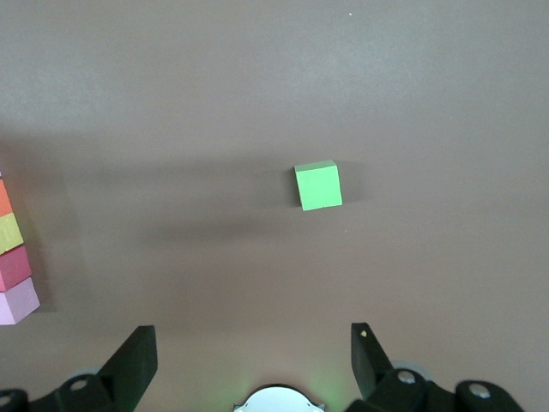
[request] Estimate the vertical offset, in the gripper frame, from the end-effector axis to the green cube.
[reply] Around 5.5 centimetres up, I think.
[request] How far does the hand have to reach forward to get level with the green cube?
[reply] 32.7 centimetres along the approach axis.
[request] Looking at the gripper, is the green cube off to its left or its right?
[reply] Hmm, right.
